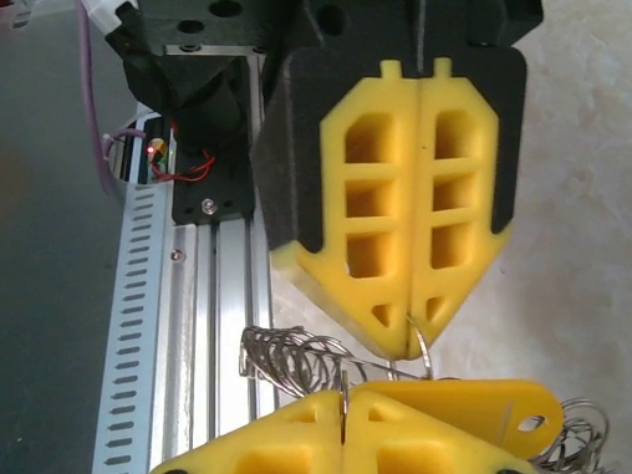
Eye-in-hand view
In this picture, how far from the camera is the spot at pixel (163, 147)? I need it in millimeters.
467 millimeters
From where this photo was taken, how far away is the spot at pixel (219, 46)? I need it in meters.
0.120 meters
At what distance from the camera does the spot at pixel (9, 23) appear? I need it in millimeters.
621 millimeters
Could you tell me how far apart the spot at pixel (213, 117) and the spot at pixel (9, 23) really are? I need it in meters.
0.396 meters
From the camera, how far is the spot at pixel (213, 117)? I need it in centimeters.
41.4 centimeters
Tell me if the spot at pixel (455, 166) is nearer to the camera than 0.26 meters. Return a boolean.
true
